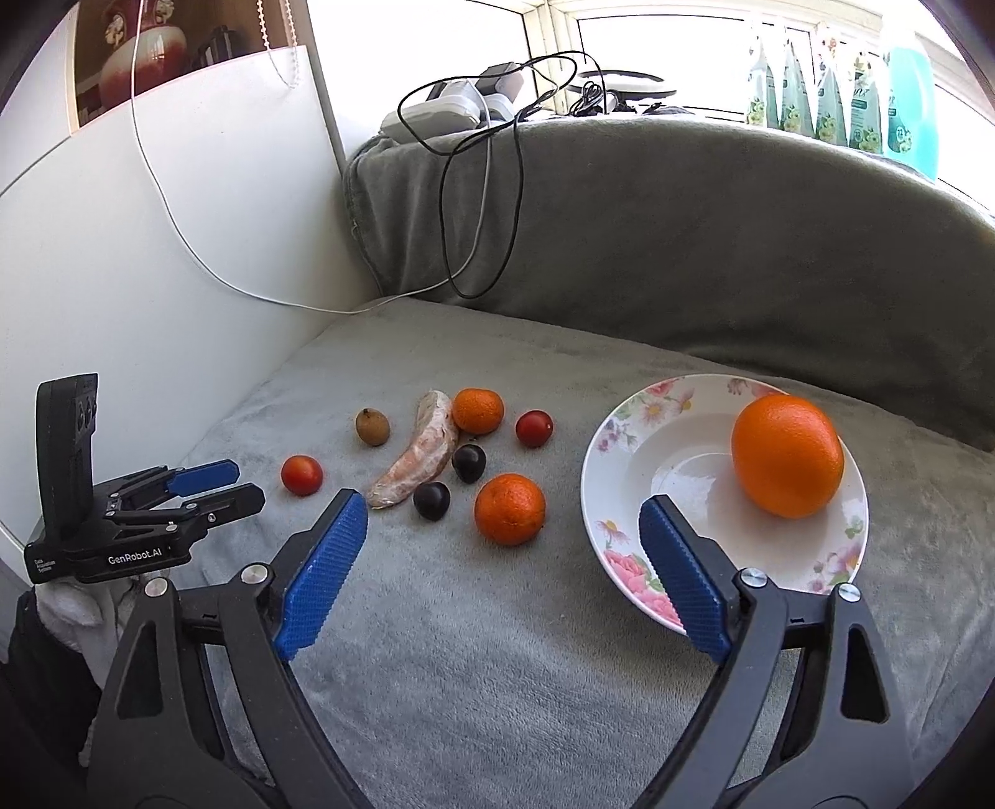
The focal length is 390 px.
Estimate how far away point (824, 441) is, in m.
0.144
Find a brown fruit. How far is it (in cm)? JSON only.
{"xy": [374, 427], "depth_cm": 28.4}
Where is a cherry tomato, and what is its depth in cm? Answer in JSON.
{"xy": [533, 428], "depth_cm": 25.6}
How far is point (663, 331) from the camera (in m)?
0.333
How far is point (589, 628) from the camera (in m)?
0.163
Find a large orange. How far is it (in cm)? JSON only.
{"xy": [787, 464], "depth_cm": 15.4}
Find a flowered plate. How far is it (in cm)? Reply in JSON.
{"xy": [629, 436], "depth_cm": 22.6}
